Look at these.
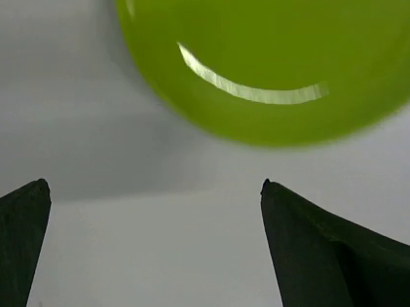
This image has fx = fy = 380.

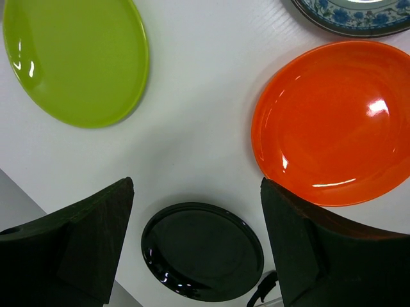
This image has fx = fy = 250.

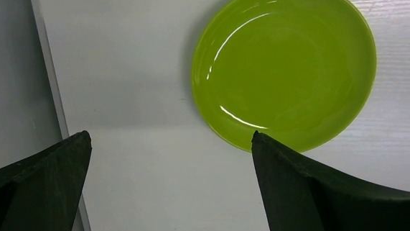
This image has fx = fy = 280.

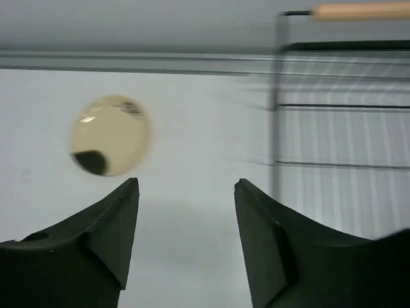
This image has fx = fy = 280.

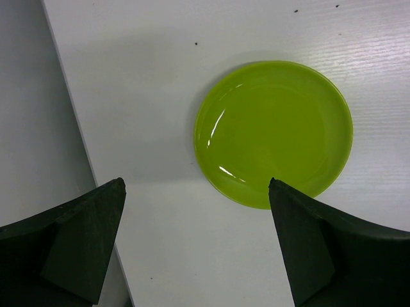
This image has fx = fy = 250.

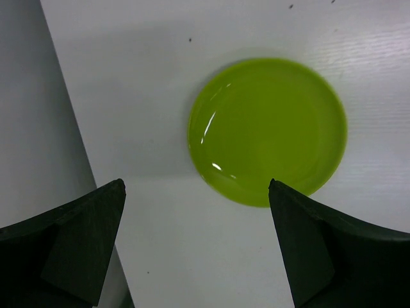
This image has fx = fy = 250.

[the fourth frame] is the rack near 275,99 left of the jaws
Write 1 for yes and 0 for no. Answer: 0
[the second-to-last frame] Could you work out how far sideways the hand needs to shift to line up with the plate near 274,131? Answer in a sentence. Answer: Compared with the fingertips, the plate near 274,131 sits off to the side by 75 mm to the right.
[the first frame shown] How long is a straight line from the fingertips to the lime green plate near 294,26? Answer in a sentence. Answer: The distance separating the lime green plate near 294,26 from the fingertips is 95 mm.
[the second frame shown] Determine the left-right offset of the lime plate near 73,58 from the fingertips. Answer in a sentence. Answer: The side offset from the fingertips to the lime plate near 73,58 works out to 127 mm to the left.
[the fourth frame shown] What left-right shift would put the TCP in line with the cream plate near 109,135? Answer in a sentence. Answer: The lateral move that lines the hand up with the cream plate near 109,135 is 143 mm to the left.
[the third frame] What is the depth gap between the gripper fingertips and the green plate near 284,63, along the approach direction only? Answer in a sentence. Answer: The along-axis distance from the fingertips to the green plate near 284,63 works out to 100 mm.
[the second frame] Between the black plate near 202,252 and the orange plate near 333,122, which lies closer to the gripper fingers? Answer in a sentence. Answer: Among the black plate near 202,252 and the orange plate near 333,122, the end effector's fingertips are closer to the orange plate.
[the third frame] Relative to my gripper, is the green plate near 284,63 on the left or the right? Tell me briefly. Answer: The green plate near 284,63 lies to the gripper's right.
